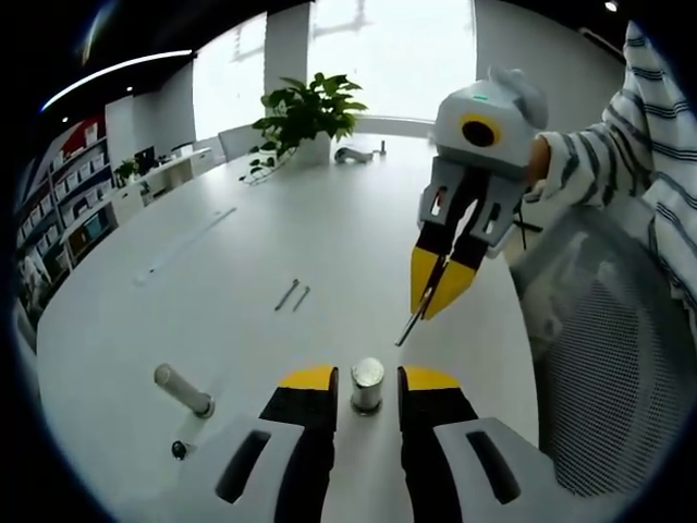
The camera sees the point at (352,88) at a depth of 24.6 inches.
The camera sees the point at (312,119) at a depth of 25.9 inches.
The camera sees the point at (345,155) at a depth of 30.9 inches.
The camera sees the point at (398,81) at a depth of 68.5 inches.
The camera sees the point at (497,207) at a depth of 5.8 inches.
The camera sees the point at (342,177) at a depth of 25.0 inches.
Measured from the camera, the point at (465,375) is 7.1 inches away.
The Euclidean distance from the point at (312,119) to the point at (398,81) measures 71.0 inches.
